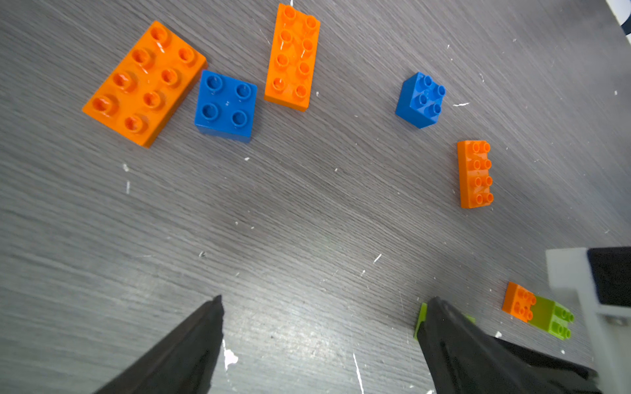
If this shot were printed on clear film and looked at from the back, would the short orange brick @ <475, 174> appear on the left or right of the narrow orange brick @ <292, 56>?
left
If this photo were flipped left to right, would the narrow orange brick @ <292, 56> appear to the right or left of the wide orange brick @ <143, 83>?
left
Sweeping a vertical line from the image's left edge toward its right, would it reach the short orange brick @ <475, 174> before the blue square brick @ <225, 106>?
no
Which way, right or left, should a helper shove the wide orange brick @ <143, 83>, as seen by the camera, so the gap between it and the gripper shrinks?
right
